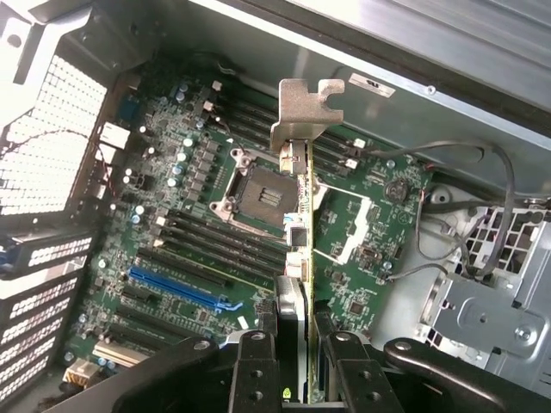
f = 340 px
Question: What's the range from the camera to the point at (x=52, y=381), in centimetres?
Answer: 31.8 centimeters.

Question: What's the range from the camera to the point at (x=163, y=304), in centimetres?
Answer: 33.4 centimeters.

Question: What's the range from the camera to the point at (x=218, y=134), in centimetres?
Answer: 32.8 centimeters.

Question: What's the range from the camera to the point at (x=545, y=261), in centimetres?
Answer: 26.4 centimeters.

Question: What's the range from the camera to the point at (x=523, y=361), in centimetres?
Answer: 26.6 centimeters.

